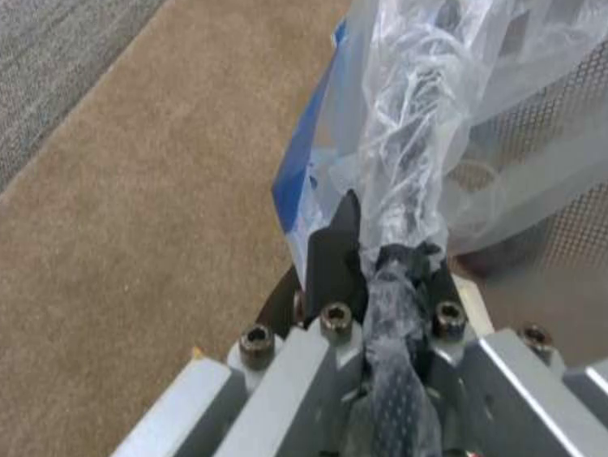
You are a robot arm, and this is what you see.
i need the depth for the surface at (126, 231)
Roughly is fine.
approximately 464 millimeters
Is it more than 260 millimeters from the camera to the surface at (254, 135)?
yes
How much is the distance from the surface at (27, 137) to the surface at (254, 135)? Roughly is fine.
approximately 277 millimeters
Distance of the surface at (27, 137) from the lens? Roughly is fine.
approximately 493 millimeters
